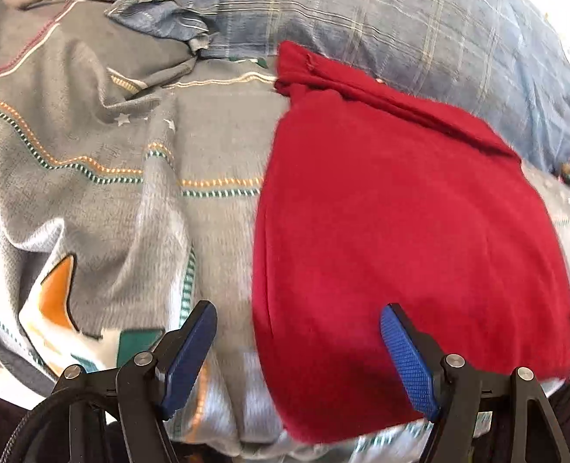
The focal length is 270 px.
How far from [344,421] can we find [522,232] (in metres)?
0.220

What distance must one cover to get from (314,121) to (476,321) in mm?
186

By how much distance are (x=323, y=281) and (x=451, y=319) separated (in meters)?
0.076

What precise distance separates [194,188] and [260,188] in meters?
0.042

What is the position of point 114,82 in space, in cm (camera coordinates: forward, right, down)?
(18.7, -16.3, -14.1)

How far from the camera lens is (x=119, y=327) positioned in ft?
0.311

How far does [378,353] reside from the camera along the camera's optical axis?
0.358ft

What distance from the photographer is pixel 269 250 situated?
0.133 m

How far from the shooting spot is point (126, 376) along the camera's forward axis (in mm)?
61

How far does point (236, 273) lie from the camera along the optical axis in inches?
5.18

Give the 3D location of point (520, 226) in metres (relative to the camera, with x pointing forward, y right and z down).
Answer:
(0.175, 0.215, -0.007)

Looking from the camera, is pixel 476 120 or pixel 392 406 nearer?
pixel 392 406

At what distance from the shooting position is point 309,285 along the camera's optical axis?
0.412 ft

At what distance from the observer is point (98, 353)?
0.082m

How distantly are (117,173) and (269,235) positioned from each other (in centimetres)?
11.3

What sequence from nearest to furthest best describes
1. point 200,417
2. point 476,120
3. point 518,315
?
point 200,417 → point 518,315 → point 476,120

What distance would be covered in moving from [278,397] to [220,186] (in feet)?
0.406

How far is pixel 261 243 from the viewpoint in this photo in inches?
5.40

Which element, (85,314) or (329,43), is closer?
(85,314)

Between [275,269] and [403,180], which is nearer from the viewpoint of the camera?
[275,269]

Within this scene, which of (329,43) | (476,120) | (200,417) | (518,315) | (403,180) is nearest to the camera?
(200,417)

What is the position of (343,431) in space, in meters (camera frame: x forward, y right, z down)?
(0.092, 0.025, 0.088)

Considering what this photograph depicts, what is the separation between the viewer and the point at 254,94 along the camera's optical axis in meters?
0.266
